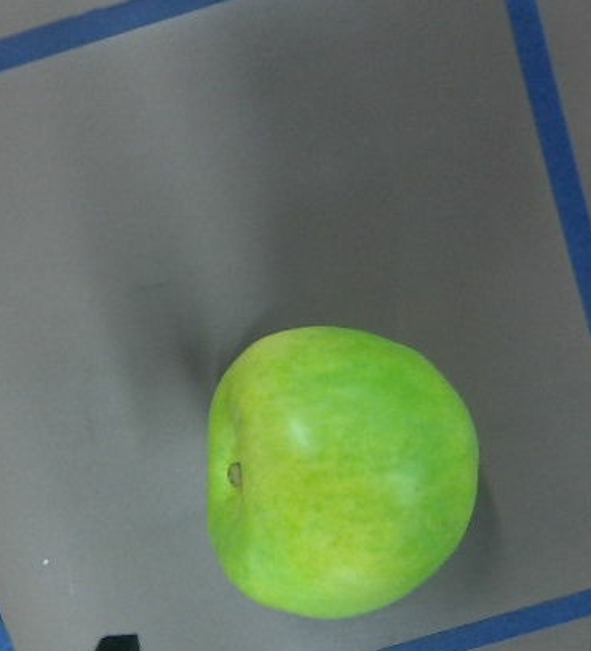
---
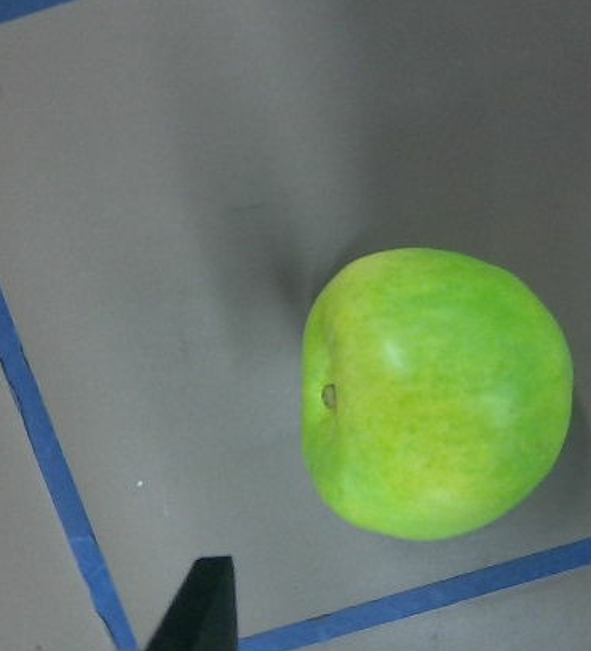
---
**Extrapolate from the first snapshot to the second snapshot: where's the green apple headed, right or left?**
right

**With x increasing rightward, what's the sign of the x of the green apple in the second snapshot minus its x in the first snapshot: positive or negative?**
positive

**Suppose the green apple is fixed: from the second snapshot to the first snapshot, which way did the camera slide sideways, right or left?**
right

